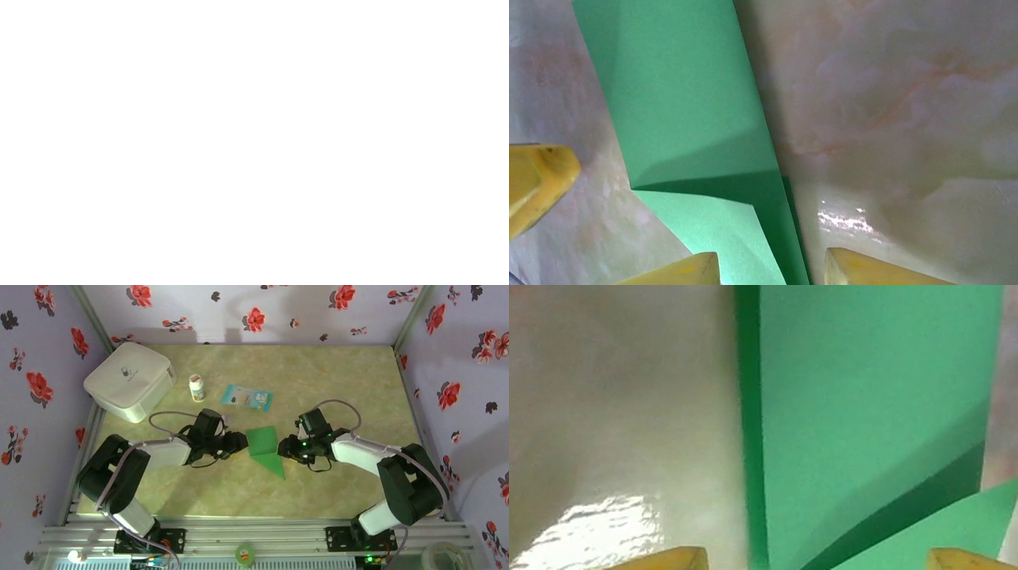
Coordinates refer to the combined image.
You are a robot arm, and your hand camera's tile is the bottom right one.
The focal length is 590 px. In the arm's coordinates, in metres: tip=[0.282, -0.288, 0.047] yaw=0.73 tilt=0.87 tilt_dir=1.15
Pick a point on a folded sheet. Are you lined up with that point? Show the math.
Folded sheet: pixel (869, 327)
Going straight down, the gripper lands at: (689, 479)
Error right in the image ≈ 0.046 m
Error up in the image ≈ 0.027 m
Image right, in the arm's axes = (cos(yaw), sin(yaw)) = (cos(0.73), sin(0.73)) = (0.745, 0.667)
Image up, in the arm's axes = (-sin(yaw), cos(yaw)) = (-0.667, 0.745)
Move = error right × image right + error up × image up = 0.046 × (0.745, 0.667) + 0.027 × (-0.667, 0.745) = (0.016, 0.051) m
Target = tip + move = (0.282, -0.288) + (0.016, 0.051) = (0.298, -0.237) m
Length of the move = √(0.016² + 0.051²) = 0.053 m
Lined up (within 0.02 m)? 0.053 ≥ 0.02, so no
